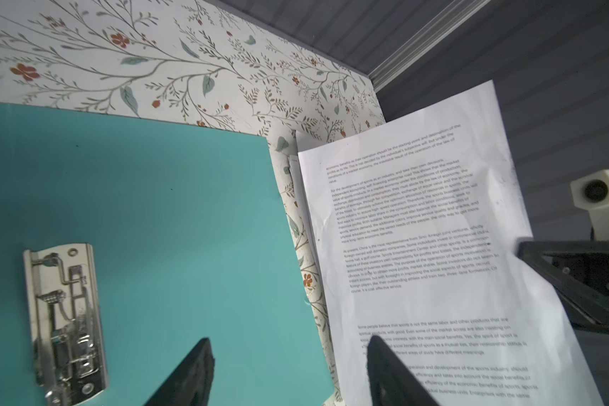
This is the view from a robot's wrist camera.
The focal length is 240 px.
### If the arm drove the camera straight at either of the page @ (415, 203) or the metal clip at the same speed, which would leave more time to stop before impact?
The page.

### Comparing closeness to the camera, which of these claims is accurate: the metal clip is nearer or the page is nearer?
The metal clip is nearer.

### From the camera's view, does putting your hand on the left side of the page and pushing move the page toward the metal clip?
No.

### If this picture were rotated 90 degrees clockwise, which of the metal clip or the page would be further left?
The metal clip.

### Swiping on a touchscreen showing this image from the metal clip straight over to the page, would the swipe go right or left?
Right.

